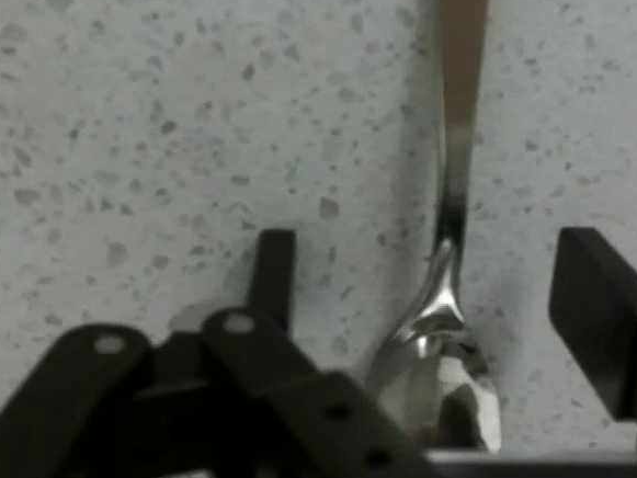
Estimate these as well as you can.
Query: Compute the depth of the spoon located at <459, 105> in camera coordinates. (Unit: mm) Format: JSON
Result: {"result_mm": 161}
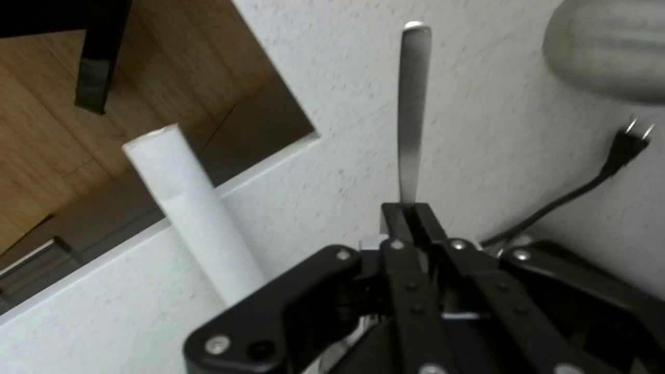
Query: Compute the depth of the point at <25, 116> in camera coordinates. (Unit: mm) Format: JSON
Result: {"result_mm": 1218}
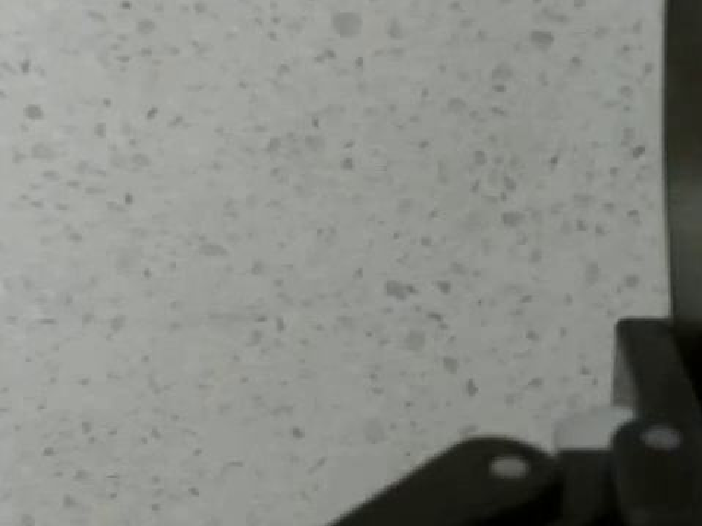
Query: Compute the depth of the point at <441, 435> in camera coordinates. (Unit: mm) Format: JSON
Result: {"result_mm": 236}
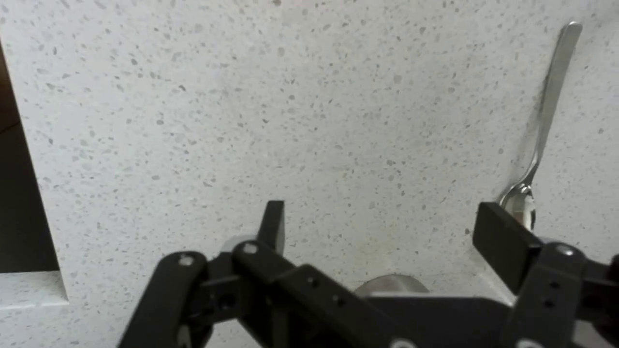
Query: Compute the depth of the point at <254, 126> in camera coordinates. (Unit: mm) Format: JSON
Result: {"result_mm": 212}
